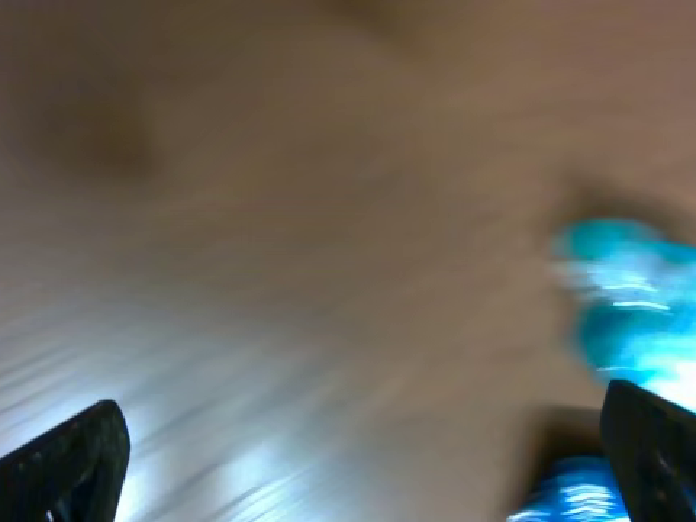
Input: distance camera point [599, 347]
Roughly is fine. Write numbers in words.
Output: Two hundred thirty-three millimetres
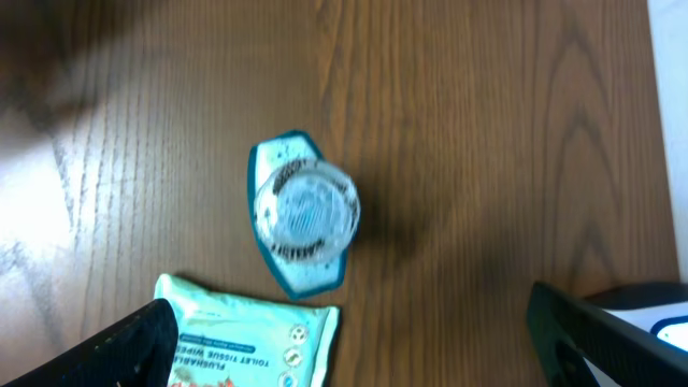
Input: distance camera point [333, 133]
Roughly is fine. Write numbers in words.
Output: Two hundred eighty-two millimetres
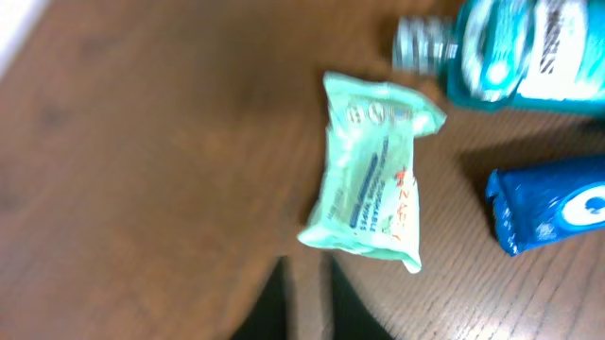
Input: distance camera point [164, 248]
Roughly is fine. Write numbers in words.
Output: Two hundred seventy-four millimetres
